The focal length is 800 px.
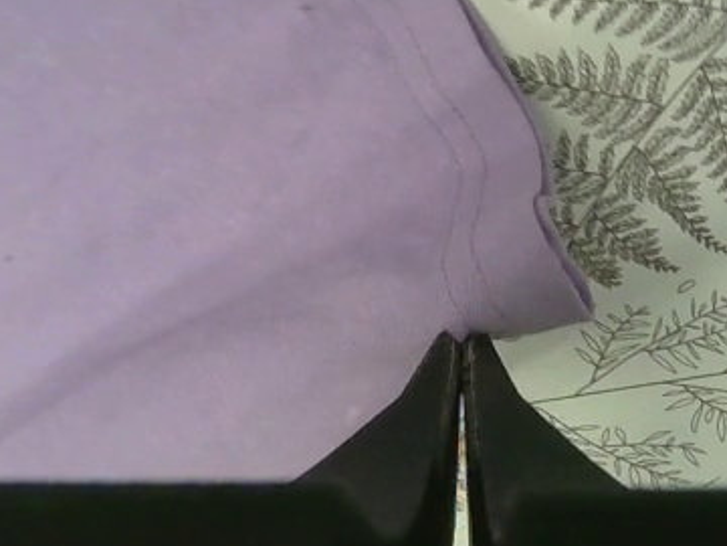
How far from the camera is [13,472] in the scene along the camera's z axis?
286mm

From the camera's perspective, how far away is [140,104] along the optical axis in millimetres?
203

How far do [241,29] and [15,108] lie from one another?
6.7 cm

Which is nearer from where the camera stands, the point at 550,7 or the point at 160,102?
the point at 550,7

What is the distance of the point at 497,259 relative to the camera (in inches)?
8.01

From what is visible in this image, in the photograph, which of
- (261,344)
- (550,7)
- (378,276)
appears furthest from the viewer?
(261,344)

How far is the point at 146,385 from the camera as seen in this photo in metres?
0.26

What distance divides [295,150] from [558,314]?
8.0 cm

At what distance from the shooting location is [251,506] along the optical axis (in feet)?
0.12

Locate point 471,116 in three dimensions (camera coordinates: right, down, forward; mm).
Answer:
(26, -37, 187)

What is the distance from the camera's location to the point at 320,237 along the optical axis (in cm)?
21.3

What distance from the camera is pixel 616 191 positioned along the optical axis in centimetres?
18.5

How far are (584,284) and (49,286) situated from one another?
152 millimetres

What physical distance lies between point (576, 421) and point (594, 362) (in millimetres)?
21

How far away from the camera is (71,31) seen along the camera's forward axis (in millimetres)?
198

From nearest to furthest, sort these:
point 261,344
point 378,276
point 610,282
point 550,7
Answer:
point 550,7
point 610,282
point 378,276
point 261,344

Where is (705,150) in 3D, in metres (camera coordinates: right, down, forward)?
(0.079, -0.028, 0.175)

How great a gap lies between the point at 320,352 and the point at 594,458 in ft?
0.28

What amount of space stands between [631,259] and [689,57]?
52 millimetres

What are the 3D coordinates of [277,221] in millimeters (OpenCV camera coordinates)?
(-22, -14, 213)

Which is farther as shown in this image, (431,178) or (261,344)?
(261,344)

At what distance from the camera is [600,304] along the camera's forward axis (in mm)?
201

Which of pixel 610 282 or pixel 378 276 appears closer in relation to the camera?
pixel 610 282
